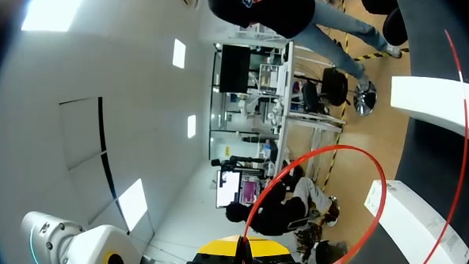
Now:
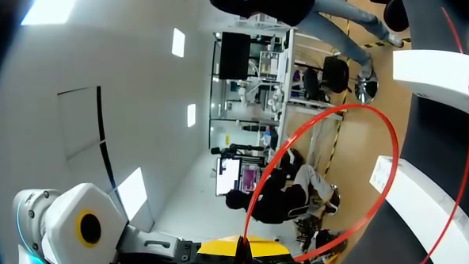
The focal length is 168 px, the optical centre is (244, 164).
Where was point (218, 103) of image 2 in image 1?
[218, 114]
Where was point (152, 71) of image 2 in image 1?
[153, 82]
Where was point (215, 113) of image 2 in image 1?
[215, 124]
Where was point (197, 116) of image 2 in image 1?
[197, 128]
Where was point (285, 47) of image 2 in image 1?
[285, 61]
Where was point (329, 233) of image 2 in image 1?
[329, 244]
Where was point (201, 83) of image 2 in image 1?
[201, 94]
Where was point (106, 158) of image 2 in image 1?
[107, 169]
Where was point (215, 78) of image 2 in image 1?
[215, 88]
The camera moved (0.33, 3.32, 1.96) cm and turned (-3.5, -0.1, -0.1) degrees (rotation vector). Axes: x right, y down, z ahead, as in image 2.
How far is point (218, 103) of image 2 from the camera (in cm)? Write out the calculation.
Match in image 1: (218, 114)
Lens distortion: small
Without the rotation = (218, 114) rotated by (3.5, 0.1, 0.1) degrees = (218, 103)
Parallax in x = 218 - 218 = 0 px, too small to triangulate
Estimated depth ≈ 543.4 cm
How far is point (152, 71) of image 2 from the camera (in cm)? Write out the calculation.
Match in image 1: (153, 82)
Lens distortion: too large to triangulate
Estimated depth ≈ 209.5 cm
